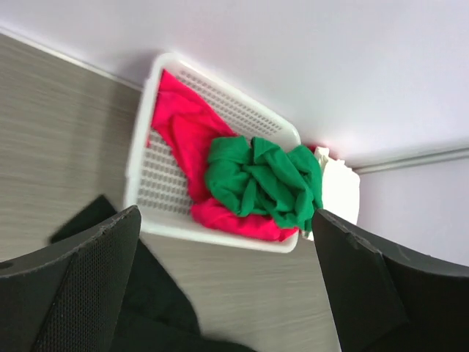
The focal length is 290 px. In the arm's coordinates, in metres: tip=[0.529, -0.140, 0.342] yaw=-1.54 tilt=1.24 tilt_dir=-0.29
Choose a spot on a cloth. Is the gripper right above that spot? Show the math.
Cloth: at (261, 180)
Going straight down, the gripper lands at: (67, 233)
Error right in the image ≈ 0.257 m
Error up in the image ≈ 0.092 m
Image right, in the arm's axes = (cos(yaw), sin(yaw)) = (cos(-1.54), sin(-1.54)) = (0.031, -1.000)
Image up, in the arm's axes = (-sin(yaw), cos(yaw)) = (1.000, 0.031)
Move = error right · image right + error up · image up = 0.257 · (0.031, -1.000) + 0.092 · (1.000, 0.031) = (0.100, -0.254) m
New position = tip + move = (0.529, -0.140) + (0.100, -0.254) = (0.629, -0.394) m
Distance to move = √(0.100² + (-0.254)²) = 0.273 m
Lined up (within 0.02 m)? 0.273 ≥ 0.02, so no
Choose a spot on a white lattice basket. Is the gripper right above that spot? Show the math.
White lattice basket: at (157, 183)
Going straight down, the gripper lands at: (67, 233)
Error right in the image ≈ 0.122 m
Error up in the image ≈ 0.084 m
Image right, in the arm's axes = (cos(yaw), sin(yaw)) = (cos(-1.54), sin(-1.54)) = (0.031, -1.000)
Image up, in the arm's axes = (-sin(yaw), cos(yaw)) = (1.000, 0.031)
Move = error right · image right + error up · image up = 0.122 · (0.031, -1.000) + 0.084 · (1.000, 0.031) = (0.088, -0.119) m
New position = tip + move = (0.529, -0.140) + (0.088, -0.119) = (0.617, -0.259) m
Distance to move = √(0.088² + (-0.119)²) = 0.148 m
Lined up (within 0.02 m)? 0.148 ≥ 0.02, so no
